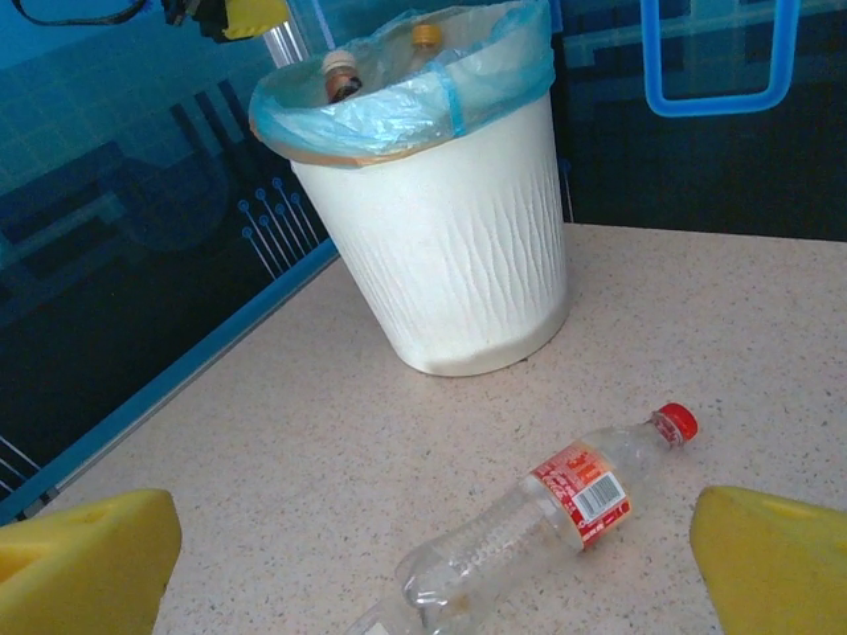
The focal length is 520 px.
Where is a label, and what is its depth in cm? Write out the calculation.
Position in the image: (577, 475)
Opposite edges: (563, 506), (611, 472)
Apparent span = sqrt((611 - 563)^2 + (506 - 472)^2) = 59 px
Real span: about 4.2 cm
Distance from the camera = focal length * real span / apparent span = 520 * 4.2 / 59 = 37.0 cm
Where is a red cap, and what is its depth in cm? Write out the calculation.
Position in the image: (678, 413)
Opposite edges: (667, 403), (695, 434)
Apparent span = sqrt((695 - 667)^2 + (434 - 403)^2) = 42 px
Real span: about 2.9 cm
Distance from the camera = focal length * real span / apparent span = 520 * 2.9 / 42 = 35.9 cm
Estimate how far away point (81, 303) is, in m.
0.685
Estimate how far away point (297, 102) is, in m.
0.499
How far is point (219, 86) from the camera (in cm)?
76.4
